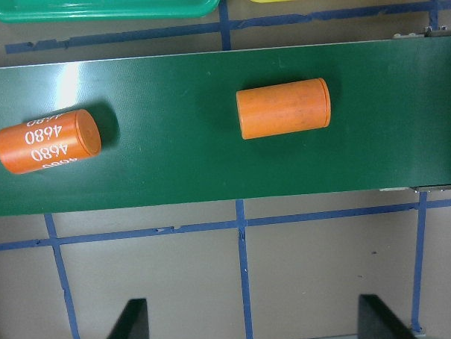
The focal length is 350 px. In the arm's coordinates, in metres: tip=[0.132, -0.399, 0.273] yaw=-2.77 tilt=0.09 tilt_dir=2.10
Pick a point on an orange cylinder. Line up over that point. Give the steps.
Orange cylinder: pixel (63, 138)
Going straight down, the gripper lands at: (233, 194)
Gap right in the image ≈ -0.156 m
Gap up in the image ≈ 0.065 m
Image right, in the arm's axes = (cos(yaw), sin(yaw)) = (cos(-2.77), sin(-2.77)) = (-0.932, -0.363)
Image up, in the arm's axes = (-sin(yaw), cos(yaw)) = (0.363, -0.932)
Move = gap right * image right + gap up * image up = -0.156 * (-0.932, -0.363) + 0.065 * (0.363, -0.932) = (0.169, -0.004) m
New position = tip + move = (0.132, -0.399) + (0.169, -0.004) = (0.301, -0.403) m
Length of the move = sqrt(0.169^2 + (-0.004)^2) = 0.169 m
Lined up already (within 0.02 m)? 0.169 >= 0.02, so no
